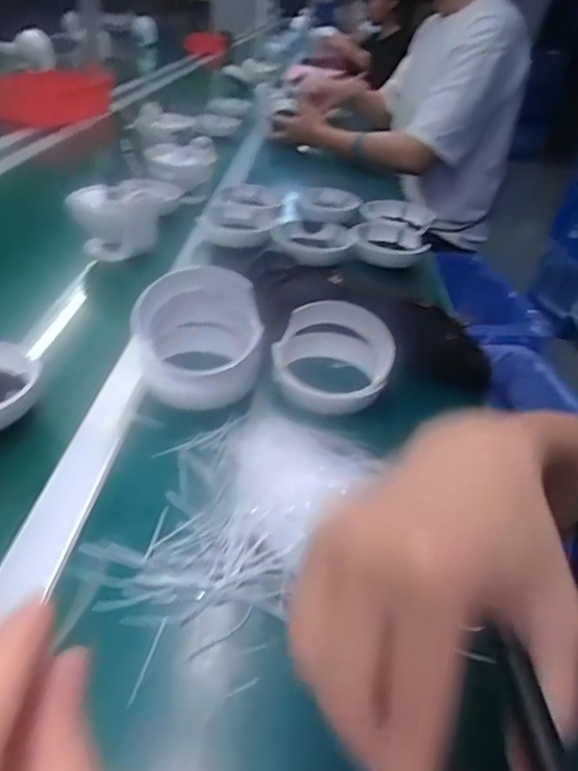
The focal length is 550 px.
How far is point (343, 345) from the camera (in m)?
0.538
